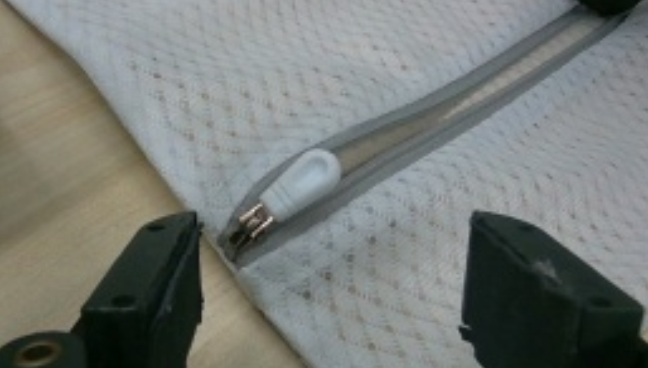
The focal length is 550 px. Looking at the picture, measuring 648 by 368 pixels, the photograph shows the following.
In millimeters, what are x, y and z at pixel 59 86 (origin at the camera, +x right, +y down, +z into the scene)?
(-80, -29, 162)

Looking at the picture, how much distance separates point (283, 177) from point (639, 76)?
148 millimetres

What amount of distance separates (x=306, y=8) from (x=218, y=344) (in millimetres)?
130

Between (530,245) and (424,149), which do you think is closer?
(530,245)

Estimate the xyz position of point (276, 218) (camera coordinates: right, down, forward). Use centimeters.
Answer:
(-1.3, 0.9, 14.5)

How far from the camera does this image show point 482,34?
0.697 feet

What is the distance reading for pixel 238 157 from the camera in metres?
0.156

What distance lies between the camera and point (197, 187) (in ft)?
0.484

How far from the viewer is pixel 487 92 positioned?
0.638 feet

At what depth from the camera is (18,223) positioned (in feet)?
0.435

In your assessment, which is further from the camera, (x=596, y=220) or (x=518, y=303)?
(x=596, y=220)

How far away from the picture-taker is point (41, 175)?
0.142 metres

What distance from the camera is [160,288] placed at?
0.242 feet

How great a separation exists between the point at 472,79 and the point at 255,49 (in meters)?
0.076

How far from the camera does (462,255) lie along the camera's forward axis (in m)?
0.150

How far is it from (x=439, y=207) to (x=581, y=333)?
3.50 inches

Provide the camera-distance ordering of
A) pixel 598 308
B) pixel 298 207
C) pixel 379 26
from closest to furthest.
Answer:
pixel 598 308 < pixel 298 207 < pixel 379 26

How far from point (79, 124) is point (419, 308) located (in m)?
0.108

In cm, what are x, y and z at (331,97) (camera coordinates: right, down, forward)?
(0.2, -2.8, 17.8)

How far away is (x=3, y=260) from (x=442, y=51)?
0.512ft

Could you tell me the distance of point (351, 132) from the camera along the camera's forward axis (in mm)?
169

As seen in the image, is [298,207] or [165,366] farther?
[298,207]

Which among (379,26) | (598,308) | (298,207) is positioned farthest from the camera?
(379,26)
